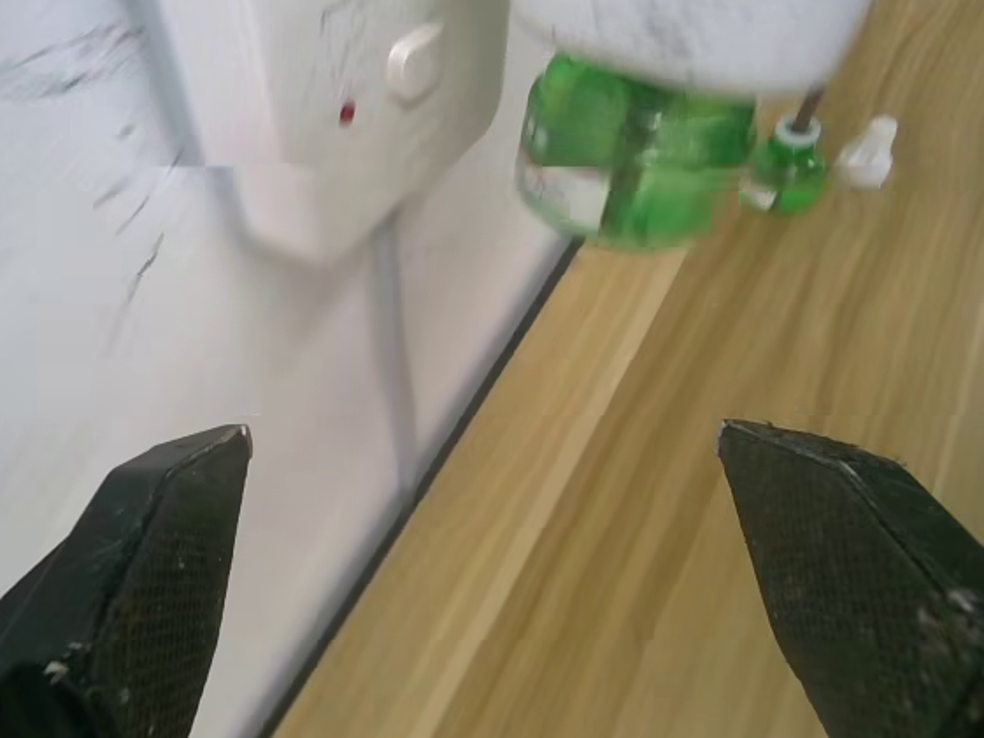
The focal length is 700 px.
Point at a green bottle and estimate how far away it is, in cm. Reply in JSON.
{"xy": [630, 163], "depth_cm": 11.9}
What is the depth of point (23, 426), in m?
0.13
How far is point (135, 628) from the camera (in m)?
0.07
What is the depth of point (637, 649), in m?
0.28
